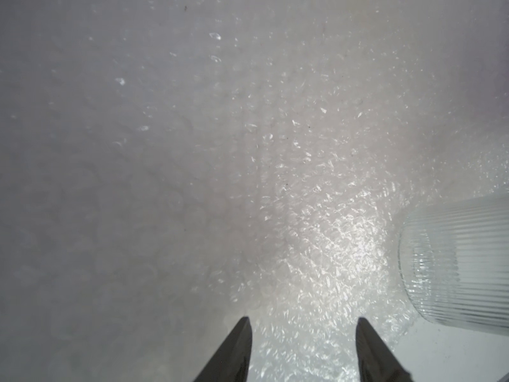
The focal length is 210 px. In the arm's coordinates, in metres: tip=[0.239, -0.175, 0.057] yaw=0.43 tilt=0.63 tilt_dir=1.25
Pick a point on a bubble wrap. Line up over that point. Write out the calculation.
Bubble wrap: pixel (210, 150)
Where the gripper would land: (256, 285)
Offset right in the picture ≈ -0.026 m
Offset up in the picture ≈ 0.073 m
Picture right, in the arm's axes = (cos(yaw), sin(yaw)) = (cos(0.43), sin(0.43)) = (0.909, 0.417)
Picture up, in the arm's axes = (-sin(yaw), cos(yaw)) = (-0.417, 0.909)
Move = offset right · picture right + offset up · picture up = -0.026 · (0.909, 0.417) + 0.073 · (-0.417, 0.909) = (-0.054, 0.056) m
Target = tip + move = (0.239, -0.175) + (-0.054, 0.056) = (0.185, -0.119) m
Length of the move = √((-0.054)² + 0.056²) = 0.078 m
Lined up before the move (within 0.02 m)? 0.078 ≥ 0.02, so no
